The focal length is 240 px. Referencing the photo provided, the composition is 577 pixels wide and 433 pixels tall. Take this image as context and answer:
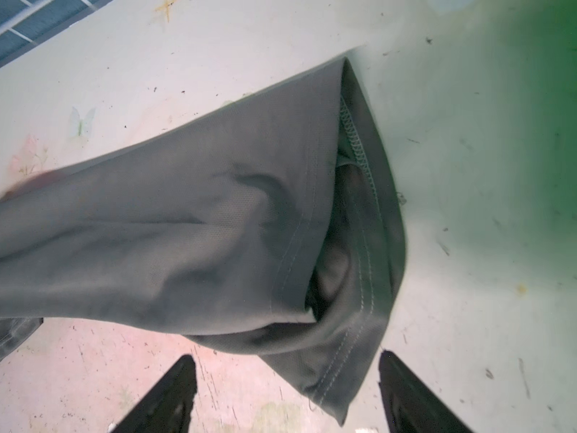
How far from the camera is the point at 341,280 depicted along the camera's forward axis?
0.510 ft

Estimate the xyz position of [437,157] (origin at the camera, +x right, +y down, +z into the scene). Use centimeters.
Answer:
(9.0, -3.3, 15.0)

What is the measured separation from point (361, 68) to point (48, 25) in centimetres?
42.2

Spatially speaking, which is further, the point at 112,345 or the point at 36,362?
the point at 36,362

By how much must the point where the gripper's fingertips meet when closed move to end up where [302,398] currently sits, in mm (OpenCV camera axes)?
(12, 63, 70)

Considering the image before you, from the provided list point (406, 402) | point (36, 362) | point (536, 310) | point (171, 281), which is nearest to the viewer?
point (406, 402)

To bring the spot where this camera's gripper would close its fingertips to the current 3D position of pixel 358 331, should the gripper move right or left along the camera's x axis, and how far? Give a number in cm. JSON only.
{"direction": "right", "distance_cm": 4.6}

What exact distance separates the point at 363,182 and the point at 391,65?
0.074 meters

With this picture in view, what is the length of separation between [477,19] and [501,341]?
0.173 meters

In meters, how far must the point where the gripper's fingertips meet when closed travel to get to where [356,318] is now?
0.074

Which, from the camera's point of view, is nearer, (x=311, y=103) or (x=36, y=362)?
(x=311, y=103)

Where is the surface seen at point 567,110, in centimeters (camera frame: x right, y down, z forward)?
(14.6, -5.2, 13.3)

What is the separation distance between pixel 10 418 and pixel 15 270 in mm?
182

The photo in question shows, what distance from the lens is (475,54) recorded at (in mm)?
149

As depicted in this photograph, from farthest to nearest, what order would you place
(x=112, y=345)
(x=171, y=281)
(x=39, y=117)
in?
(x=39, y=117), (x=112, y=345), (x=171, y=281)

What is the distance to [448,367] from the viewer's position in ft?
0.455

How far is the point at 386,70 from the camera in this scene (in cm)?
16.4

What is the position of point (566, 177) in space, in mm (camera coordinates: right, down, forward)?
(145, -19, 131)

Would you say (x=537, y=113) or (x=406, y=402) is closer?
(x=406, y=402)

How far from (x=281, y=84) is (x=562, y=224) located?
18.4cm

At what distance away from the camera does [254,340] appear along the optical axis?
6.63 inches

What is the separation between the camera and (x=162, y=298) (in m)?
0.188

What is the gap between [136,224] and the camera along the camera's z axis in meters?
0.209

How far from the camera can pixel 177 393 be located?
7.5 cm

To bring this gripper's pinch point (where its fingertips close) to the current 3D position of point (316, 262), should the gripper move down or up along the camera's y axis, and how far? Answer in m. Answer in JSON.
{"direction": "up", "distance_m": 0.025}

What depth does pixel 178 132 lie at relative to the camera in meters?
0.210

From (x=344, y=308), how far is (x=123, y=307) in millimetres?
183
